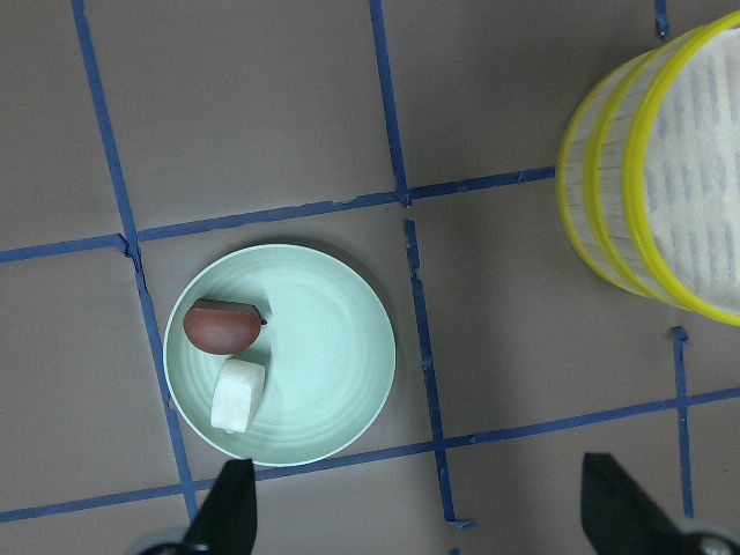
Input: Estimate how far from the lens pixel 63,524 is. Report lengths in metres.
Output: Around 0.521 m.
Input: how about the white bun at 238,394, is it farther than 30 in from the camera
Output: No.
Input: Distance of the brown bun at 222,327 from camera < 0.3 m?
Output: No.
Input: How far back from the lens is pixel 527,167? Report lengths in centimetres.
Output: Around 48.4 cm.
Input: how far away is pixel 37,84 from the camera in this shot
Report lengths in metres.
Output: Around 0.444 m.
